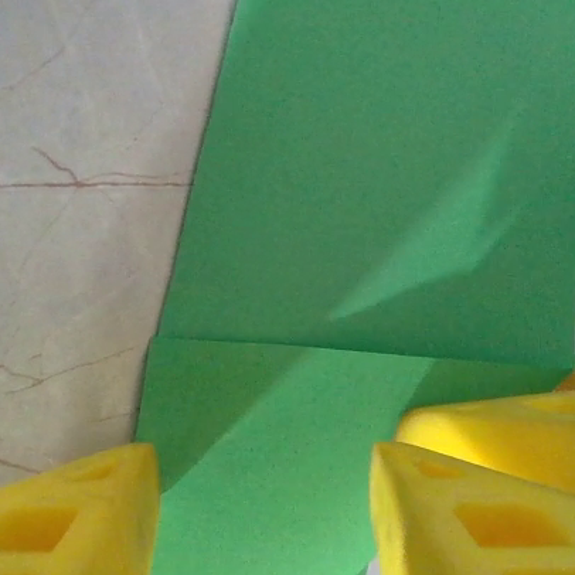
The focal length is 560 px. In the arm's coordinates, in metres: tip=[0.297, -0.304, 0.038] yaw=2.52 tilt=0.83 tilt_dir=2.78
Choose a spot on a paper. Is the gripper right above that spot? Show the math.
Paper: pixel (264, 431)
Where the gripper would land: (211, 443)
Offset right in the image ≈ 0.011 m
Offset up in the image ≈ -0.001 m
Image right, in the arm's axes = (cos(yaw), sin(yaw)) = (cos(2.52), sin(2.52)) = (-0.813, 0.582)
Image up, in the arm's axes = (-sin(yaw), cos(yaw)) = (-0.582, -0.813)
Move = offset right × image right + offset up × image up = 0.011 × (-0.813, 0.582) + (-0.001) × (-0.582, -0.813) = (-0.008, 0.007) m
New position = tip + move = (0.297, -0.304) + (-0.008, 0.007) = (0.289, -0.297) m
Distance to move = √((-0.008)² + 0.007²) = 0.011 m
Lined up (within 0.02 m)? 0.011 < 0.02, so yes
